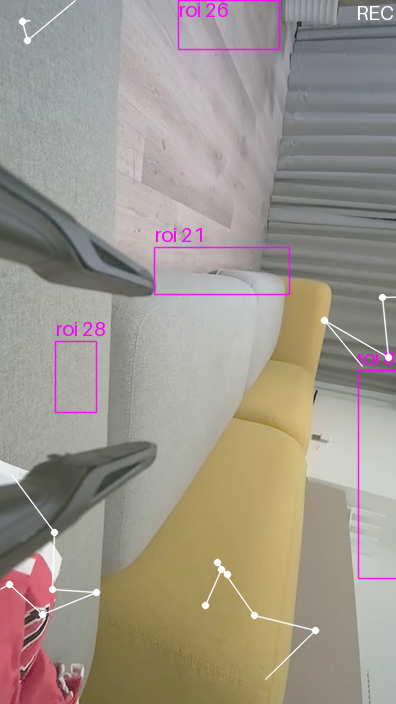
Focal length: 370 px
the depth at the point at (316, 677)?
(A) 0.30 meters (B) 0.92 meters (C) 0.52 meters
(B) 0.92 meters
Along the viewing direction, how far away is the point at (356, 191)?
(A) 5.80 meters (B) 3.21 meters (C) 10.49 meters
(B) 3.21 meters
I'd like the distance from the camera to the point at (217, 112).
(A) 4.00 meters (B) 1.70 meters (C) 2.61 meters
(B) 1.70 meters
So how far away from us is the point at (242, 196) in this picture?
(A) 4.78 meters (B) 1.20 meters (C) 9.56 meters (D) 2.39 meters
(D) 2.39 meters
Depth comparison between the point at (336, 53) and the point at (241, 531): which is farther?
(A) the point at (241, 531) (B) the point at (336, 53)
(B) the point at (336, 53)
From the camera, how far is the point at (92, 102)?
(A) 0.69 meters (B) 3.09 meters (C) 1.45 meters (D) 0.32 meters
(D) 0.32 meters
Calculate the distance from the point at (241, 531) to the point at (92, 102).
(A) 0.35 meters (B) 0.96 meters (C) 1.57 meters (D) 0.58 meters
(B) 0.96 meters
